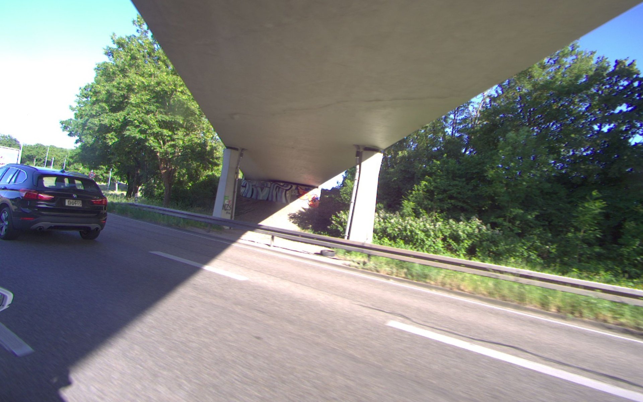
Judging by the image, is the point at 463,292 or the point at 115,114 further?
the point at 115,114

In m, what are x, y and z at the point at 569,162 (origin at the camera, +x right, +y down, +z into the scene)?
(17.05, -3.18, 22.90)

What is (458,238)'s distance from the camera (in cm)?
1795

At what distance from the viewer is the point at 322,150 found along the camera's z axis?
17214 mm

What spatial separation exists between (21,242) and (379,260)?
914 cm

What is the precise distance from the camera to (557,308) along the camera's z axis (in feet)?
22.7

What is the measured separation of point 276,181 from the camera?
35.5 meters

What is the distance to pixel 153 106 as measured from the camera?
2139 cm

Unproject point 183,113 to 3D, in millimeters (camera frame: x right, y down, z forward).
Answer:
(-10174, -6778, 24156)

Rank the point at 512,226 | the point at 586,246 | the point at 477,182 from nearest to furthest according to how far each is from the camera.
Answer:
the point at 586,246, the point at 512,226, the point at 477,182

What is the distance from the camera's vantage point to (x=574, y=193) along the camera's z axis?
20045 millimetres

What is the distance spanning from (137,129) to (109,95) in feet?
10.7

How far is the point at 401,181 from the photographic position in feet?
89.1

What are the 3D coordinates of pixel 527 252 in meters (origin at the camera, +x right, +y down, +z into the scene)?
(10.29, 2.08, 16.66)

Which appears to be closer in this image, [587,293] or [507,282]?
[587,293]

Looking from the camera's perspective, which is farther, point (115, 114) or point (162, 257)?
point (115, 114)

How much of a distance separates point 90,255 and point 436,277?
7.94 meters

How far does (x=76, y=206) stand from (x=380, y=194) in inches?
863

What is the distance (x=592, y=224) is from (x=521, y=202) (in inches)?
131

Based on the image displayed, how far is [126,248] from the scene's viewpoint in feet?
26.4

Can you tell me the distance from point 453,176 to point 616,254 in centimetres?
929

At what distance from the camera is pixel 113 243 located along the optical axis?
7916mm

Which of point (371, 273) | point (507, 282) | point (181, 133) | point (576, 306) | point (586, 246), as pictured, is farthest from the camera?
point (181, 133)
